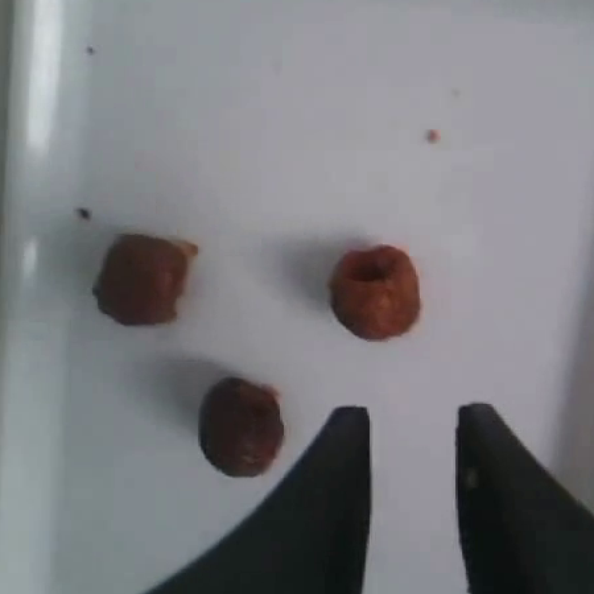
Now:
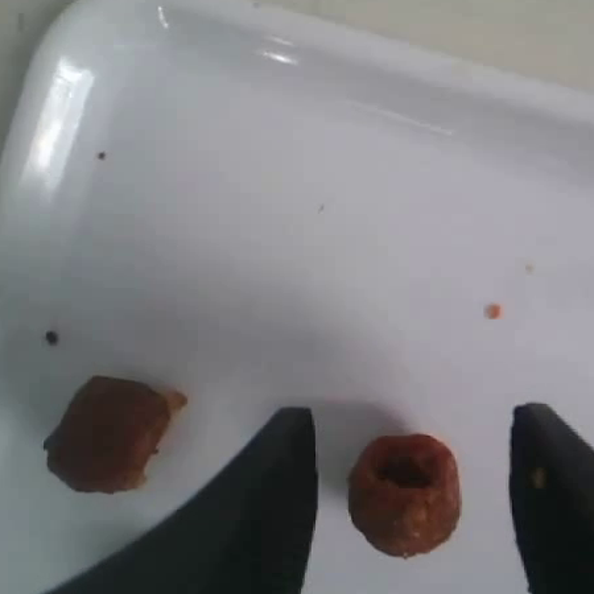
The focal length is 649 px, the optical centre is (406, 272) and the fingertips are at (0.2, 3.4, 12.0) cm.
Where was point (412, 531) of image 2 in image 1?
[379, 314]
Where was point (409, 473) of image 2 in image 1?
[375, 274]
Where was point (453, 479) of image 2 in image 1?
[410, 274]
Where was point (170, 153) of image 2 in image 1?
[145, 39]
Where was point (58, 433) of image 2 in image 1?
[100, 279]
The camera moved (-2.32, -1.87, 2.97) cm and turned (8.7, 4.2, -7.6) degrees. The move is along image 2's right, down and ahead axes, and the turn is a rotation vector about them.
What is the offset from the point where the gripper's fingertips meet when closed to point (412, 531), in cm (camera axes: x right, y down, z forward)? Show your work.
Match in image 1: (379, 314)
Lens distortion: small
With the camera's turn undone = (379, 314) rotated by (-8.7, -4.2, 7.6) degrees = (318, 408)
Parallax in y = 408 - 531 = -123 px
Pixels from centre = 408 - 272 = 136 px
Depth = (focal length × move down - pixels from centre × move ahead) / parallax = (649 × (-1.87) - 136 × 2.97) / (-123) = (-1213.63 - 403.92) / (-123) = -1617.55 / (-123) = 13.2 cm
Right of the camera = (x - centre x) × depth / focal length = (412 - 406) × 13.2 / 649 = 0.1 cm
Down from the camera = (y - centre y) × depth / focal length = (531 - 272) × 13.2 / 649 = 5.3 cm
From the fingertips = (right, down, depth) - fingertips = (0.1, 5.3, 13.2) - (0.2, 3.4, 12.0) = (-0.1, 1.9, 1.2) cm
If I closed now, would that point be between the fingertips? no
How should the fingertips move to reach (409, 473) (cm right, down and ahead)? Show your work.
Match in image 1: (375, 274)
Lens distortion: small
With the camera's turn undone = (375, 274) rotated by (-8.7, -4.2, 7.6) degrees = (320, 366)
Parallax in y = 366 - 473 = -107 px
Pixels from centre = 366 - 272 = 94 px
Depth = (focal length × move down - pixels from centre × move ahead) / parallax = (649 × (-1.87) - 94 × 2.97) / (-107) = (-1213.63 - 279.18) / (-107) = -1492.81 / (-107) = 14.0 cm
Right of the camera = (x - centre x) × depth / focal length = (409 - 406) × 14.0 / 649 = 0.1 cm
Down from the camera = (y - centre y) × depth / focal length = (473 - 272) × 14.0 / 649 = 4.3 cm
From the fingertips = (right, down, depth) - fingertips = (0.1, 4.3, 14.0) - (0.2, 3.4, 12.0) = (-0.1, 0.9, 2.0) cm
If I closed now, would that point be between the fingertips? maybe
